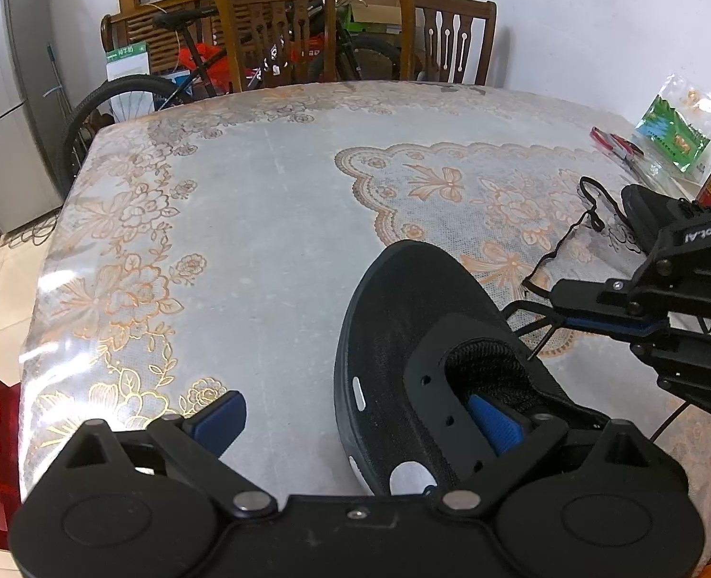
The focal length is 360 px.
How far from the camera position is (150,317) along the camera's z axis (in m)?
0.23

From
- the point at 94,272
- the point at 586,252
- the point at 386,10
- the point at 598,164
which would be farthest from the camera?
the point at 386,10

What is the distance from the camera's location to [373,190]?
33.8 cm

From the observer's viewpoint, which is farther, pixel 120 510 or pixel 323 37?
pixel 323 37

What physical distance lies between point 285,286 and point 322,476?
136 millimetres

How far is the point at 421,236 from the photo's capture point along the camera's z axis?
0.990ft

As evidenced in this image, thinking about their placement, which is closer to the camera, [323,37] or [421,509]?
[421,509]

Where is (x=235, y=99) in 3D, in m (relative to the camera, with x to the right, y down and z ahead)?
(-0.186, -0.296, 0.472)

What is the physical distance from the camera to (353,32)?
4.509 feet

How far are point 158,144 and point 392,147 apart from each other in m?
0.30

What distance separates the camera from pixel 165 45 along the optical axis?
1.38 m

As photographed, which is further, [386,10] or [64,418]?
[386,10]

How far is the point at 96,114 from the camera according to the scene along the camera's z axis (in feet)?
3.75

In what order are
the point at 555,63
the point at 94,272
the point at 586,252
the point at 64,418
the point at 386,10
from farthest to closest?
the point at 386,10 > the point at 555,63 > the point at 586,252 > the point at 94,272 > the point at 64,418

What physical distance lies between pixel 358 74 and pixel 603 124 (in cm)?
101.7

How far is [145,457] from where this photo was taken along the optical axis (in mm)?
74

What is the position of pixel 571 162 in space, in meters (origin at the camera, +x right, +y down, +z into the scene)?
(0.332, -0.201, 0.450)

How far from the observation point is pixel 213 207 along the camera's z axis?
0.31 m

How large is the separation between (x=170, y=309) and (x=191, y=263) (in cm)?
4.6

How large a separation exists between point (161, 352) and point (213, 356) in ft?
0.13

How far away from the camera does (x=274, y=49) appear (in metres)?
1.10

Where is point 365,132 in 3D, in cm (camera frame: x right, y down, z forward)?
(1.2, -19.8, 41.6)

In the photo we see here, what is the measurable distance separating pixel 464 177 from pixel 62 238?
443mm
